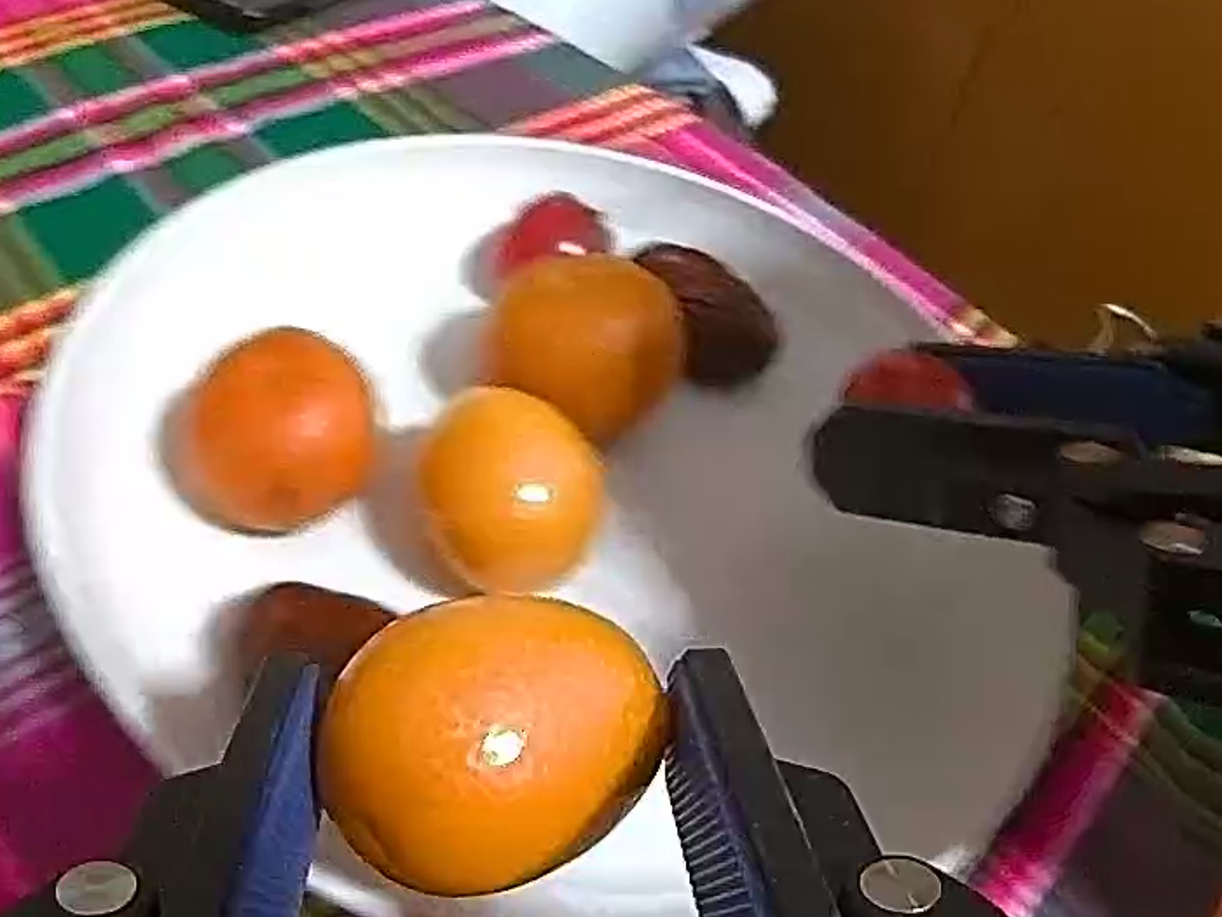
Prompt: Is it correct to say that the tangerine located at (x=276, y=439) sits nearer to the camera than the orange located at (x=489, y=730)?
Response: no

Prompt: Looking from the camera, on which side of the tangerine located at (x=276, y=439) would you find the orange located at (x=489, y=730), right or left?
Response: right

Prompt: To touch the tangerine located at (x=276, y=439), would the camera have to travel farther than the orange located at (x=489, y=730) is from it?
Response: yes

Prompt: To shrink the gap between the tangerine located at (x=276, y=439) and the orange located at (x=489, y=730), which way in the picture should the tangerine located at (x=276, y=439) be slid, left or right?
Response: right

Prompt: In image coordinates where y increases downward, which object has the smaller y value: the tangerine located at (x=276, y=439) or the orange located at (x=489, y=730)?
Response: the tangerine

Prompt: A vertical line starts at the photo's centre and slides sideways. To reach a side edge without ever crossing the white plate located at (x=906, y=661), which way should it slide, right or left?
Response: left

